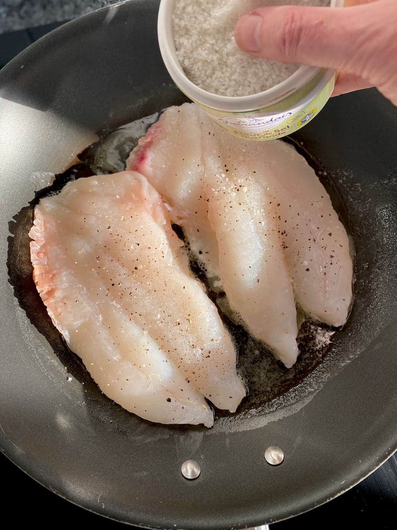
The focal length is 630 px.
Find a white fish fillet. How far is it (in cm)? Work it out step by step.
Location: (254, 222)
Endpoints: (166, 111), (335, 323)
Size in the image = √((335 - 166)² + (323 - 111)²) = 271 px
Real size ≈ 18.5 cm
Distance from the camera = focal length · real size / size in the image = 630 · 18.5 / 271 = 43.0 cm
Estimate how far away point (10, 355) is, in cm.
43.1
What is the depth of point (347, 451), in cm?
39.1
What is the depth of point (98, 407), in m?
0.436
